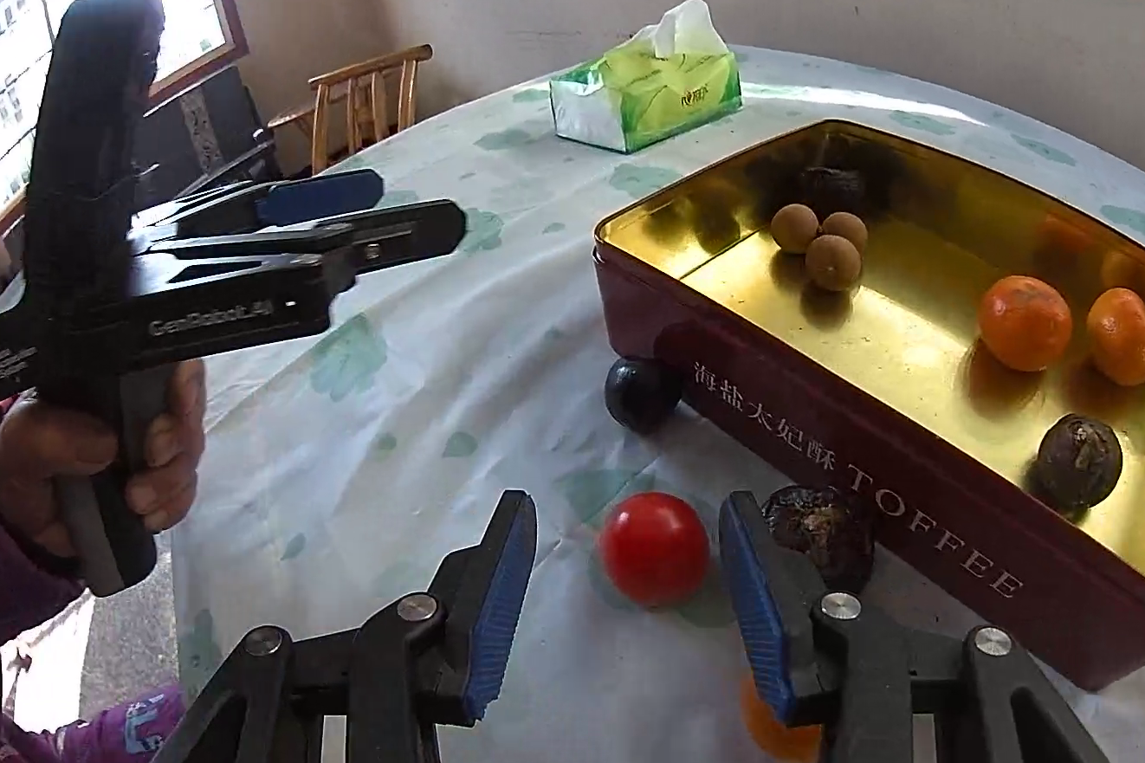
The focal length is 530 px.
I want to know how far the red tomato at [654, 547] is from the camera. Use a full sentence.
Seen from the camera, the red tomato at [654, 547] lies at a depth of 127mm.
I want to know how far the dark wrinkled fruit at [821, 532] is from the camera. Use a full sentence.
Seen from the camera, the dark wrinkled fruit at [821, 532] lies at a depth of 122mm.
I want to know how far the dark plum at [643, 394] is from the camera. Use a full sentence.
Seen from the camera, the dark plum at [643, 394] lies at a depth of 175mm.
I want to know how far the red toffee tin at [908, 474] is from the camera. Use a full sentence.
Seen from the camera, the red toffee tin at [908, 474] lies at a depth of 118mm.
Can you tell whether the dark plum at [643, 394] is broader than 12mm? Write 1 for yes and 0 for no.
1
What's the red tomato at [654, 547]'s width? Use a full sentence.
For the red tomato at [654, 547], the width is 28mm.
